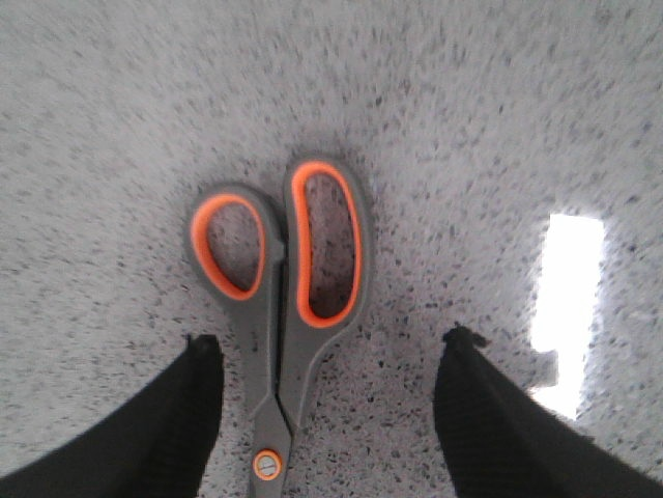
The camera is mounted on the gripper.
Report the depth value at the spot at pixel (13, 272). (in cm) 23.7 centimetres.
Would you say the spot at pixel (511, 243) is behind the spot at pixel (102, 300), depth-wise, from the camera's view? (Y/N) N.
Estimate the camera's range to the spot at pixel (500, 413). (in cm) 8.2 centimetres.
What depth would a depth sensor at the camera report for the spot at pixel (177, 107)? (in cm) 22.9 centimetres.
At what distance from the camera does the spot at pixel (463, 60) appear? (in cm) 20.4 centimetres.
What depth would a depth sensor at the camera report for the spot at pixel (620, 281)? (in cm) 18.4 centimetres.
